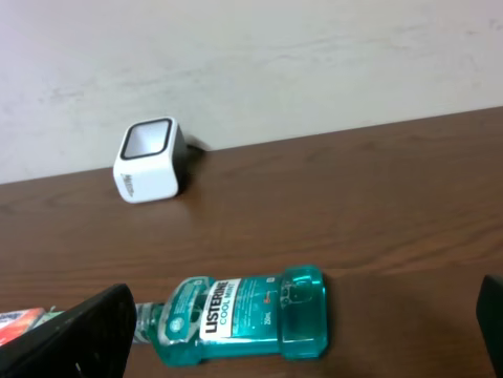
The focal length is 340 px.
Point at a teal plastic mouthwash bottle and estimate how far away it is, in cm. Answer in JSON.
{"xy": [252, 315], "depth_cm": 25.1}
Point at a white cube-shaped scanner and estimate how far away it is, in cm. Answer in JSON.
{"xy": [151, 161], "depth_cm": 47.0}
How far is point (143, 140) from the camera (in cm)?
50.5
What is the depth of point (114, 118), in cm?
58.7
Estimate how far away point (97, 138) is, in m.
0.61
